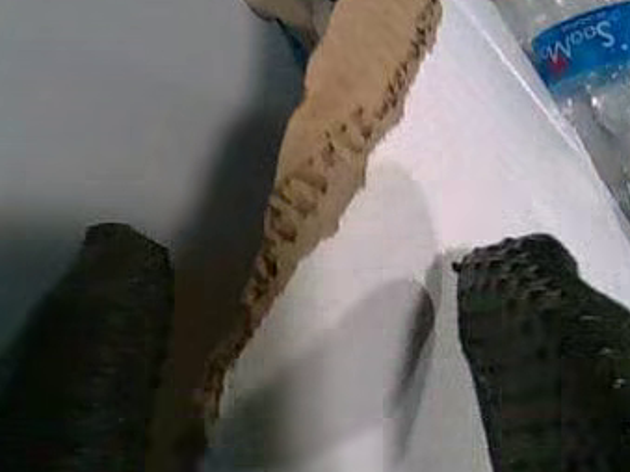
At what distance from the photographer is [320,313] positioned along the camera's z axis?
0.11 metres

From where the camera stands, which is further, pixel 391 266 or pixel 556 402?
pixel 391 266

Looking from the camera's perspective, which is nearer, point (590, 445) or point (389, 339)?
point (590, 445)

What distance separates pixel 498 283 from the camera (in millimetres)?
95

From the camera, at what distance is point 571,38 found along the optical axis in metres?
0.29

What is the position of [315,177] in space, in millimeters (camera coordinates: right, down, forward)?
(0, -7, 90)

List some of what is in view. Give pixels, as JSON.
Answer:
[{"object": "white paper sheet", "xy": [489, 229]}]

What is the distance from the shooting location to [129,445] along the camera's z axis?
0.07 meters

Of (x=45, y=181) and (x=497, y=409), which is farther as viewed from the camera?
(x=45, y=181)

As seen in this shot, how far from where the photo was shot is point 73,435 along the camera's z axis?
0.206 ft

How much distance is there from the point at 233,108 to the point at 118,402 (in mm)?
114

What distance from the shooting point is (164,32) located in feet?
0.55

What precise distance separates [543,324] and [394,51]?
0.136 ft

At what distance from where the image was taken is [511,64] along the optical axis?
18.4 cm

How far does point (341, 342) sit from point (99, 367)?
0.149ft

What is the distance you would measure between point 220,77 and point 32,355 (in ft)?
0.38

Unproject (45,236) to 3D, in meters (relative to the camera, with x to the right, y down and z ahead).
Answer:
(-0.047, 0.000, 0.127)

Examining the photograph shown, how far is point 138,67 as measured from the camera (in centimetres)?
15.8
